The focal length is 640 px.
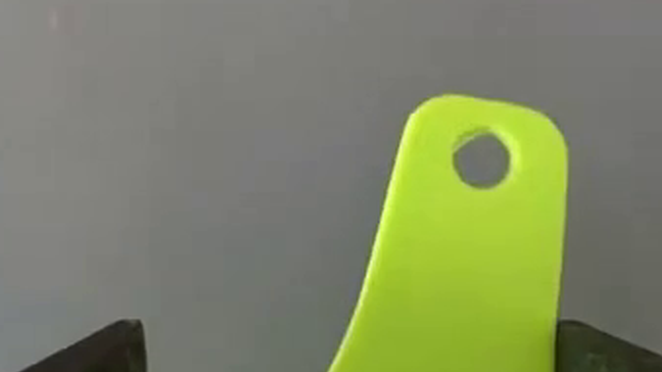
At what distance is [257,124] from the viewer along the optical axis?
0.167 m

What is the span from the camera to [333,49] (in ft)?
0.535

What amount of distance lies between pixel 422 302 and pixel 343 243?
5.9cm

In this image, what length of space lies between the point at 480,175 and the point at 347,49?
0.047 meters

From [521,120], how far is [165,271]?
100mm

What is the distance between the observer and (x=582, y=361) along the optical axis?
0.314 feet

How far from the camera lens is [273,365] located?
0.567 ft

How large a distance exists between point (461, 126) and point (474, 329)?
0.142ft

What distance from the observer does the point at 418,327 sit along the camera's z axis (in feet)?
0.355

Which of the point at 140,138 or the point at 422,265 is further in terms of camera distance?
the point at 140,138

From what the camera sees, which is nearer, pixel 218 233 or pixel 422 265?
pixel 422 265

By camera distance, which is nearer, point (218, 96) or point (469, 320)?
point (469, 320)

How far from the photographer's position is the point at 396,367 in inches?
4.07

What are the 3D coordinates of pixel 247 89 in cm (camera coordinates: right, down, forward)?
(-2.2, -2.5, 16.6)

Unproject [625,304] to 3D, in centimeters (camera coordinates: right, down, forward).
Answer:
(7.5, 3.0, 16.4)

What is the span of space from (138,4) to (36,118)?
4.2 centimetres

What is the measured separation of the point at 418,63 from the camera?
16.2 centimetres

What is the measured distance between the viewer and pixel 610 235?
163mm

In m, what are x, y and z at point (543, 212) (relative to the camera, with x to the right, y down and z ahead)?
(0.040, 0.005, 0.122)

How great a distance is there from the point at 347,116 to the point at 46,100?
0.270ft

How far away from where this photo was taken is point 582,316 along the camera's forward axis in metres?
0.165
